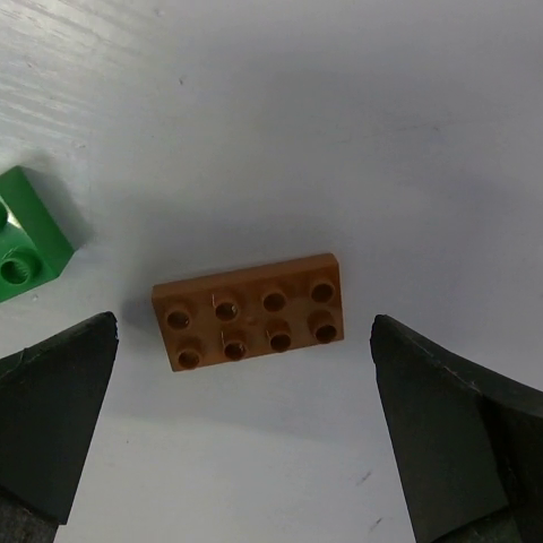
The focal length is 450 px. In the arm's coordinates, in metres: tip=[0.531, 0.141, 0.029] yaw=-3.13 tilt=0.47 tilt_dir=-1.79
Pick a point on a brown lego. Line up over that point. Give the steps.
Brown lego: at (249, 311)
Going straight down, the gripper lands at: (241, 322)
Offset right in the picture ≈ 0.003 m
Offset up in the picture ≈ 0.004 m
Picture right, in the arm's axes = (cos(yaw), sin(yaw)) = (cos(-3.13), sin(-3.13)) = (-1.000, -0.012)
Picture up, in the arm's axes = (-sin(yaw), cos(yaw)) = (0.012, -1.000)
Move = offset right × picture right + offset up × picture up = 0.003 × (-1.000, -0.012) + 0.004 × (0.012, -1.000) = (-0.003, -0.004) m
Goal = tip + move = (0.531, 0.141) + (-0.003, -0.004) = (0.528, 0.137) m
Length of the move = √((-0.003)² + (-0.004)²) = 0.005 m
Lined up before moving (within 0.02 m)? 0.005 < 0.02, so yes
